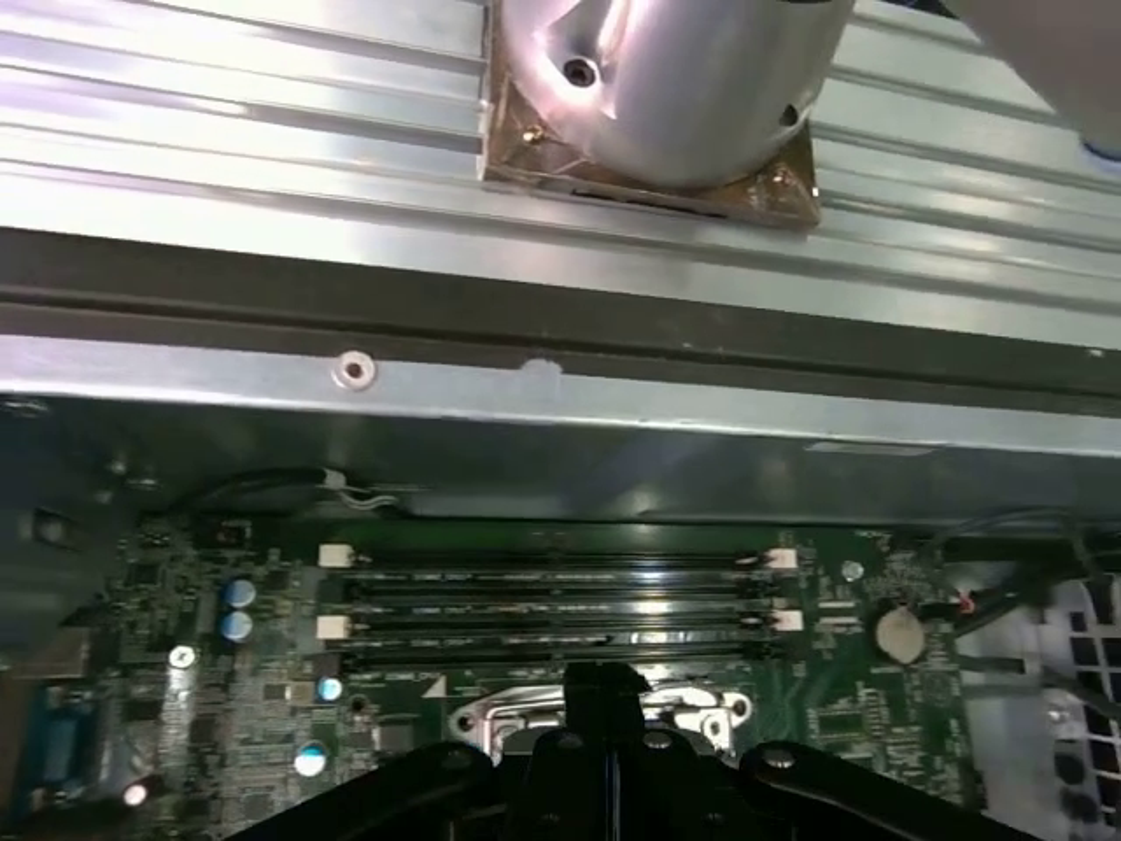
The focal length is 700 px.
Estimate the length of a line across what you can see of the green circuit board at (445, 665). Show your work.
Physical span: about 29.0 cm
Edges: (100, 683), (952, 640)
Span in the image = sqrt((952 - 100)^2 + (683 - 640)^2) = 853 px
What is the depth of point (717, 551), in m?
0.249
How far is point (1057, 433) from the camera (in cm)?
10.9
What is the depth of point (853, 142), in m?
0.351
